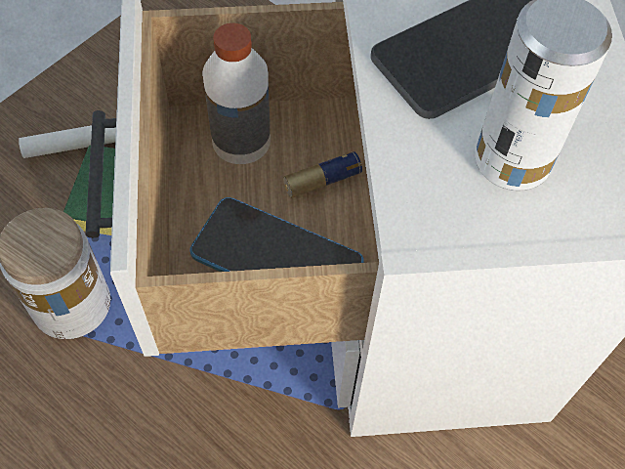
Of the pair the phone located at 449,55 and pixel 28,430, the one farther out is pixel 28,430.
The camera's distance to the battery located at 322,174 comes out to 751mm.
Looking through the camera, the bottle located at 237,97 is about 694mm away.
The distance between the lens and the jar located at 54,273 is 773mm.
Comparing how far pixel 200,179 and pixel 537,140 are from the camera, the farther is pixel 200,179.
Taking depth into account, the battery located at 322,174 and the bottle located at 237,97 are 109mm apart.
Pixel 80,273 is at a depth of 800mm.
